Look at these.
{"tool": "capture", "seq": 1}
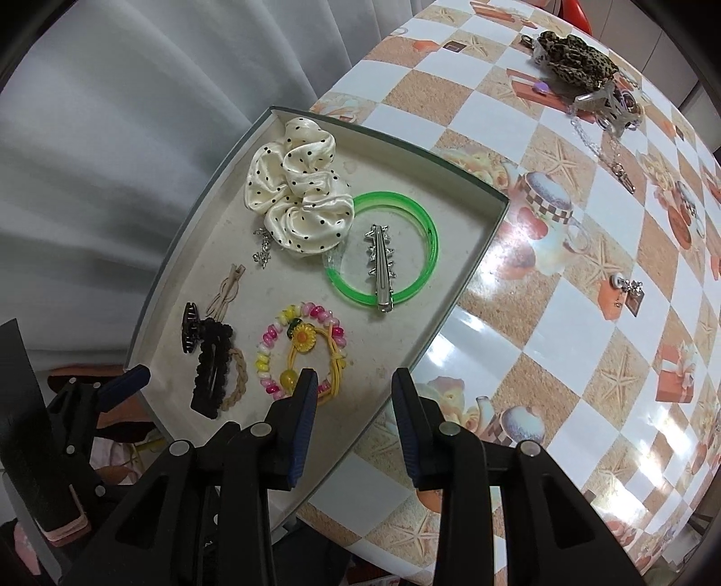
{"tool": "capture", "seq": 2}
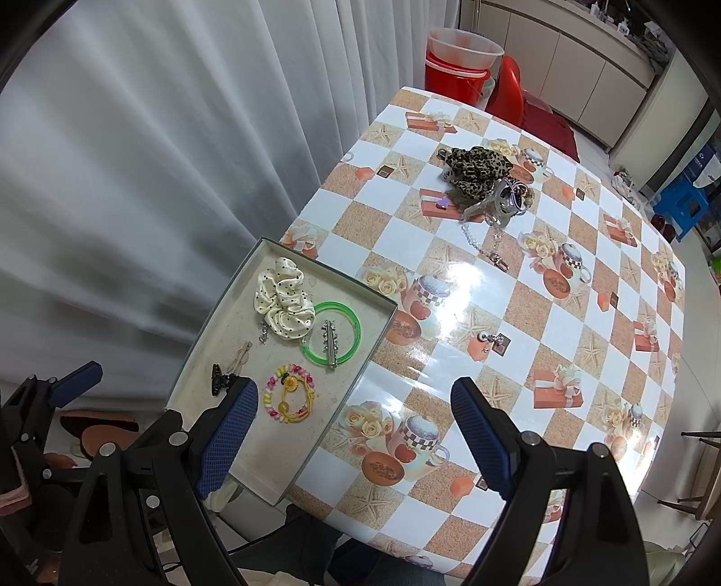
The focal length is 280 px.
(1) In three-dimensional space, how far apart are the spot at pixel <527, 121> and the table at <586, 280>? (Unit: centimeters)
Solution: 84.1cm
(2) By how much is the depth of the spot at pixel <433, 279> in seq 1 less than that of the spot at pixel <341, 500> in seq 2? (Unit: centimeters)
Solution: 10.9cm
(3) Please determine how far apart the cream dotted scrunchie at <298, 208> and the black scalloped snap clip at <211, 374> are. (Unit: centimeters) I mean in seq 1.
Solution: 14.6cm
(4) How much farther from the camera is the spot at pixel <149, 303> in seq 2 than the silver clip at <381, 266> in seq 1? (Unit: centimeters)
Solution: 31.3cm
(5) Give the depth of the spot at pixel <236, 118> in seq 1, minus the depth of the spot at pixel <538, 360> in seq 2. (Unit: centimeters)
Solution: 7.1cm
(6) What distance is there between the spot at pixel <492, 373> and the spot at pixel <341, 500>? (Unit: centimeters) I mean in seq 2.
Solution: 24.7cm
